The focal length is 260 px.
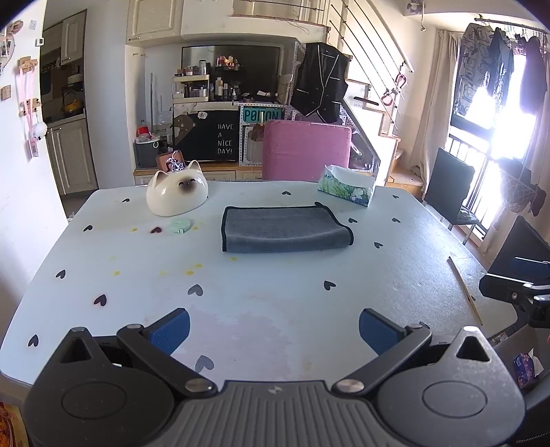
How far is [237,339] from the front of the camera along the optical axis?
377 millimetres

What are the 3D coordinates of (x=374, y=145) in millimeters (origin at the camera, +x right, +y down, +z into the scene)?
(1001, -1047, 2264)

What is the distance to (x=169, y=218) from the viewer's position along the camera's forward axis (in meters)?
0.62

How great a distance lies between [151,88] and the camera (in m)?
1.95

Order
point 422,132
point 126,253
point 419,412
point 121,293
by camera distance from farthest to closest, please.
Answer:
point 422,132
point 126,253
point 121,293
point 419,412

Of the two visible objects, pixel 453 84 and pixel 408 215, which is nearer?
pixel 408 215

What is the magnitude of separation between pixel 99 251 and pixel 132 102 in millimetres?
2080

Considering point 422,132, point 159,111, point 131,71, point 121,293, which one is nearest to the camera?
point 121,293

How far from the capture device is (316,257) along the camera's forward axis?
552 millimetres

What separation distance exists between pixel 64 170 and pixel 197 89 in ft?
5.22

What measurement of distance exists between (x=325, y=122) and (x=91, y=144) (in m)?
2.17

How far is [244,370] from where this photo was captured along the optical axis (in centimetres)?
33.8

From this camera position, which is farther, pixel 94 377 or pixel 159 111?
pixel 159 111

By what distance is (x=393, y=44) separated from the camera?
161.9cm

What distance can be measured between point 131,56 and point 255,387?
8.329ft

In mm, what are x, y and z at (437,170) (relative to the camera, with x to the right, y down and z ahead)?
(1245, -607, 1598)

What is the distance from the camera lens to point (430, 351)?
0.271 ft

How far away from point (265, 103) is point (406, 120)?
182.0 centimetres

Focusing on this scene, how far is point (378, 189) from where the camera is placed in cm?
89.7

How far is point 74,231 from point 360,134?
2384 millimetres

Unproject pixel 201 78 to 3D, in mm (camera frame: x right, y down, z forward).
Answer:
(-616, -1457, 1762)

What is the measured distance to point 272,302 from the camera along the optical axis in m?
0.45

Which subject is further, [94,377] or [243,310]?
[243,310]
